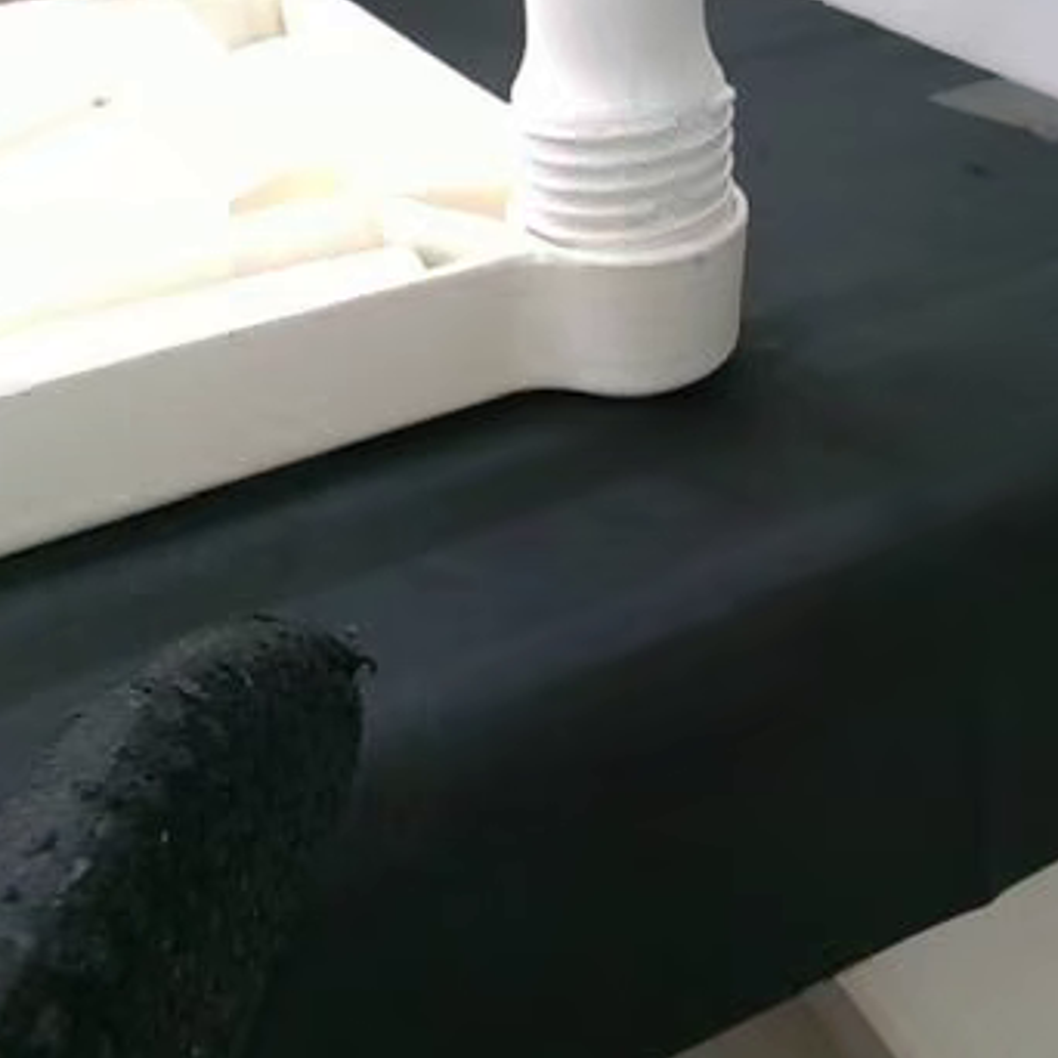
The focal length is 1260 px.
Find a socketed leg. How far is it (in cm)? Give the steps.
Pixel: (617, 97)
Opposite edges: (525, 35), (708, 24)
Span in pixels = sqrt((708 - 525)^2 + (35 - 24)^2) = 183 px
Real span ≈ 3.6 cm
Distance = focal length * real span / span in pixels = 1260 * 3.6 / 183 = 24.8 cm
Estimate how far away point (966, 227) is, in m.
0.355
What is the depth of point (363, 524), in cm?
25.2
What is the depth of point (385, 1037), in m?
0.227
